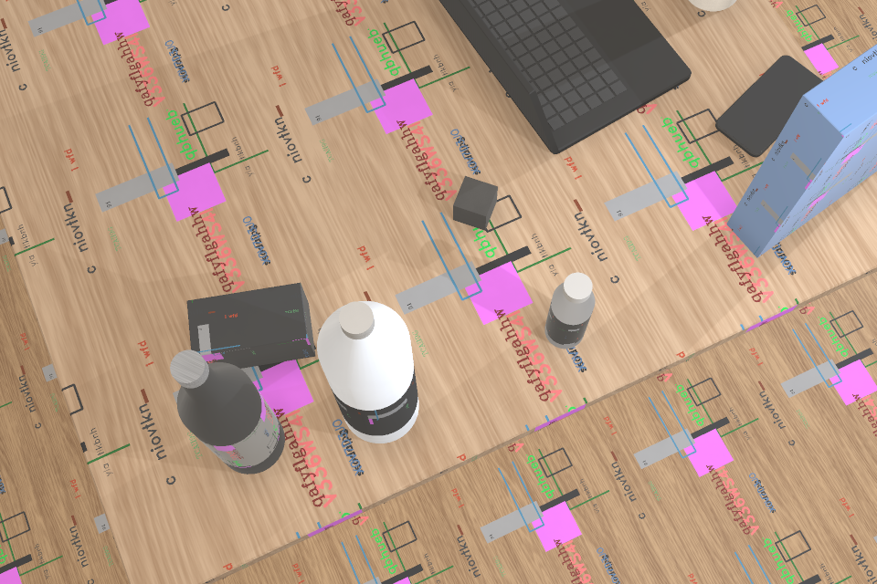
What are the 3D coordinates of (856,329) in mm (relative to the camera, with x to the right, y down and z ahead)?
(766, 69, 1910)

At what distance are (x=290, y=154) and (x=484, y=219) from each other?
0.266 metres

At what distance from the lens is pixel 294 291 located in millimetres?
1170

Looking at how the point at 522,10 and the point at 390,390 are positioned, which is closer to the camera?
the point at 390,390

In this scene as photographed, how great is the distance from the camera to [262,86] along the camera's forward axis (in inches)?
52.96

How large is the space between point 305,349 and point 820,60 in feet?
4.636

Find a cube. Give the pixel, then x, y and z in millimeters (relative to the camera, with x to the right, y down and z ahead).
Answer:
(475,203), at (44, -106, 1236)

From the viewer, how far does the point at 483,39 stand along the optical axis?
1.182 meters

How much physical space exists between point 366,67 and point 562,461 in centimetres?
82.3

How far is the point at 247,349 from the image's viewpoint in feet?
3.778

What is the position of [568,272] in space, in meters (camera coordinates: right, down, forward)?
(0.156, -0.024, 1.249)

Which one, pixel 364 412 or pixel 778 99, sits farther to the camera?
pixel 778 99

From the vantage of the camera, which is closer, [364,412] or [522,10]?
[364,412]

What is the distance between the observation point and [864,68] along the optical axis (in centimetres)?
99.4

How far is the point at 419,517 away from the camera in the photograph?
1.805m

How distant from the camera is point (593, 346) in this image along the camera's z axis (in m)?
1.216

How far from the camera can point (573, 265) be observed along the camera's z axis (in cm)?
125.2

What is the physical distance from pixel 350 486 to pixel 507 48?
1.943ft
